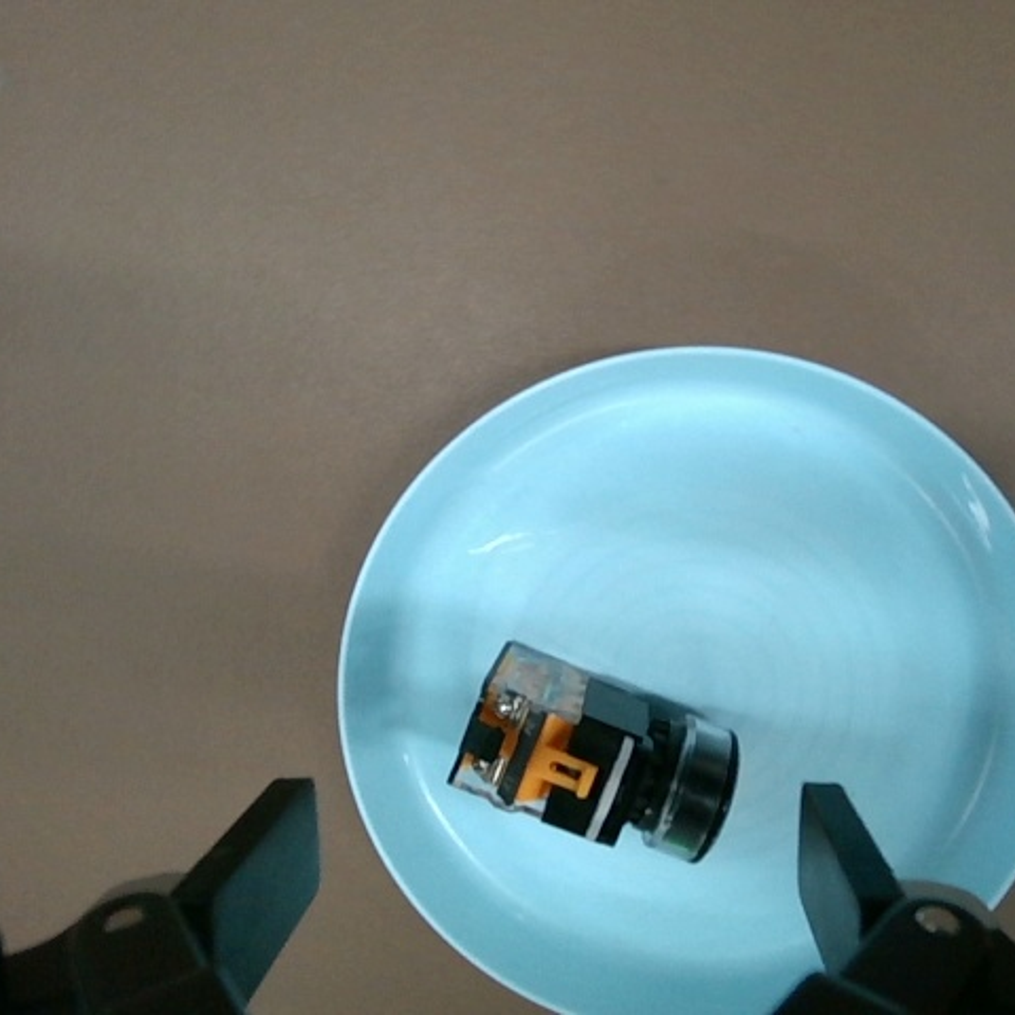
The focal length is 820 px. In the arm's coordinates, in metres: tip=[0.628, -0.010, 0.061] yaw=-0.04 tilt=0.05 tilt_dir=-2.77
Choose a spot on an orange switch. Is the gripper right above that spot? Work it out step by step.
Orange switch: pixel (593, 753)
Going straight down, the gripper lands at: (572, 762)
Offset right in the image ≈ 0.005 m
Offset up in the image ≈ 0.001 m
Image right, in the arm's axes = (cos(yaw), sin(yaw)) = (cos(-0.04), sin(-0.04)) = (0.999, -0.040)
Image up, in the arm's axes = (-sin(yaw), cos(yaw)) = (0.040, 0.999)
Move = offset right * image right + offset up * image up = 0.005 * (0.999, -0.040) + 0.001 * (0.040, 0.999) = (0.005, 0.001) m
Target = tip + move = (0.628, -0.010) + (0.005, 0.001) = (0.633, -0.009) m
Length of the move = sqrt(0.005^2 + 0.001^2) = 0.005 m
Lined up (within 0.02 m)? 0.005 < 0.02, so yes
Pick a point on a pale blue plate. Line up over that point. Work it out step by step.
Pale blue plate: pixel (772, 529)
Going straight down, the gripper lands at: (572, 762)
Offset right in the image ≈ 0.051 m
Offset up in the image ≈ 0.052 m
Image right, in the arm's axes = (cos(yaw), sin(yaw)) = (cos(-0.04), sin(-0.04)) = (0.999, -0.040)
Image up, in the arm's axes = (-sin(yaw), cos(yaw)) = (0.040, 0.999)
Move = offset right * image right + offset up * image up = 0.051 * (0.999, -0.040) + 0.052 * (0.040, 0.999) = (0.053, 0.050) m
Target = tip + move = (0.628, -0.010) + (0.053, 0.050) = (0.681, 0.040) m
Length of the move = sqrt(0.053^2 + 0.050^2) = 0.073 m
Lined up to begin with (within 0.02 m)? 0.073 >= 0.02, so no
